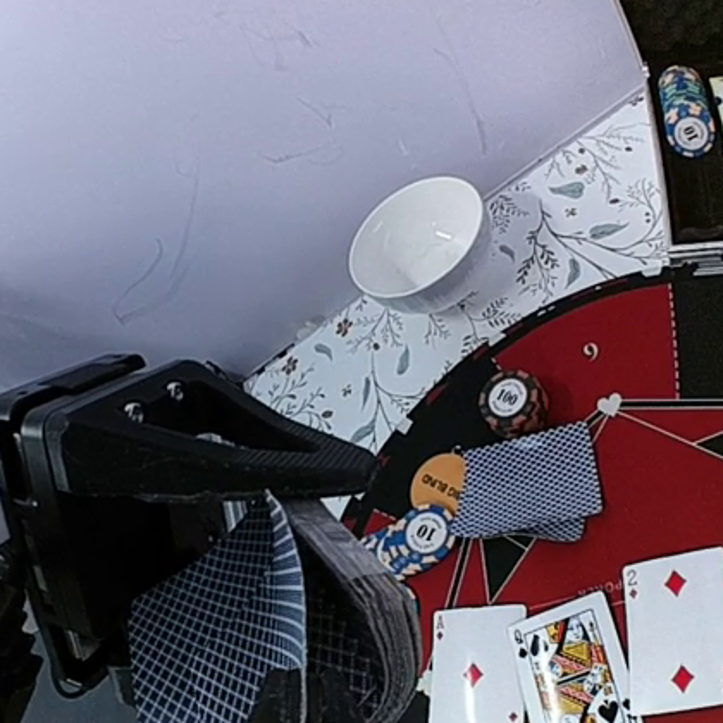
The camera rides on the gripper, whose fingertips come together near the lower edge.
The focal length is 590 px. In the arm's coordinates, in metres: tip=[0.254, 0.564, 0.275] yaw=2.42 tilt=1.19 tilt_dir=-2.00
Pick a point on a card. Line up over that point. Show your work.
Card: at (567, 653)
Where the gripper would land: (380, 701)
Error right in the image ≈ -0.007 m (measured parallel to the ground, though from here the point appears right of the landing spot)
Error up in the image ≈ 0.038 m
Image right, in the arm's axes = (cos(yaw), sin(yaw)) = (cos(2.42), sin(2.42)) = (-0.751, 0.661)
Image up, in the arm's axes = (-sin(yaw), cos(yaw)) = (-0.661, -0.751)
Move = error right × image right + error up × image up = -0.007 × (-0.751, 0.661) + 0.038 × (-0.661, -0.751) = (-0.020, -0.033) m
Target = tip + move = (0.254, 0.564) + (-0.020, -0.033) = (0.234, 0.531) m
Distance to move = √((-0.020)² + (-0.033)²) = 0.039 m
Lined up already (within 0.02 m)? 0.039 ≥ 0.02, so no
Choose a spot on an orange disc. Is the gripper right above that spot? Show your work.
Orange disc: at (438, 481)
Where the gripper would land: (380, 701)
Error right in the image ≈ -0.068 m (measured parallel to the ground, though from here the point appears right of the landing spot)
Error up in the image ≈ 0.170 m
Image right, in the arm's axes = (cos(yaw), sin(yaw)) = (cos(2.42), sin(2.42)) = (-0.751, 0.661)
Image up, in the arm's axes = (-sin(yaw), cos(yaw)) = (-0.661, -0.751)
Move = error right × image right + error up × image up = -0.068 × (-0.751, 0.661) + 0.170 × (-0.661, -0.751) = (-0.061, -0.173) m
Target = tip + move = (0.254, 0.564) + (-0.061, -0.173) = (0.193, 0.391) m
Distance to move = √((-0.061)² + (-0.173)²) = 0.183 m
Lined up (within 0.02 m)? 0.183 ≥ 0.02, so no
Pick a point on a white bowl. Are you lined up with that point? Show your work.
White bowl: at (419, 252)
Where the gripper would land: (380, 701)
Error right in the image ≈ -0.035 m (measured parallel to the ground, though from here the point appears right of the landing spot)
Error up in the image ≈ 0.355 m
Image right, in the arm's axes = (cos(yaw), sin(yaw)) = (cos(2.42), sin(2.42)) = (-0.751, 0.661)
Image up, in the arm's axes = (-sin(yaw), cos(yaw)) = (-0.661, -0.751)
Move = error right × image right + error up × image up = -0.035 × (-0.751, 0.661) + 0.355 × (-0.661, -0.751) = (-0.208, -0.290) m
Target = tip + move = (0.254, 0.564) + (-0.208, -0.290) = (0.046, 0.274) m
Distance to move = √((-0.208)² + (-0.290)²) = 0.357 m
Lined up (within 0.02 m)? 0.357 ≥ 0.02, so no
